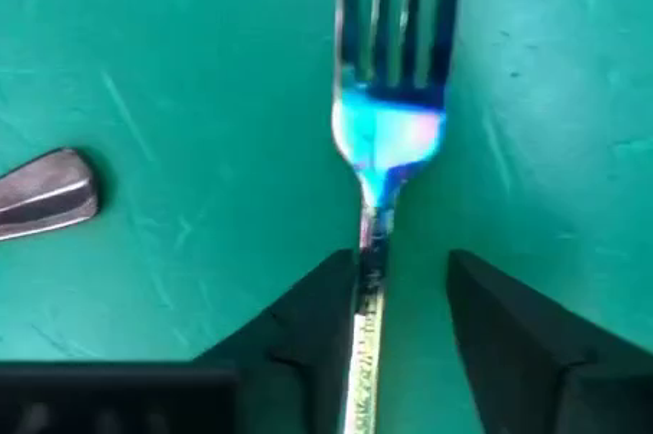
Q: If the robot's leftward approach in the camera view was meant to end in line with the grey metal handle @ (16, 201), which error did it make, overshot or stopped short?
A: Stopped short.
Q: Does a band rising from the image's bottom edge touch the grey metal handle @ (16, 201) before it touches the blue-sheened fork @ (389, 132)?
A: Yes.
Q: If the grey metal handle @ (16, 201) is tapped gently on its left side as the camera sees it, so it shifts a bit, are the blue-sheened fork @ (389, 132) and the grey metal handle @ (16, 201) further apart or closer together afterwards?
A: Closer together.
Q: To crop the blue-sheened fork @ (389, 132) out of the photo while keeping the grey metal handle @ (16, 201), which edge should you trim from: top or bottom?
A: Top.
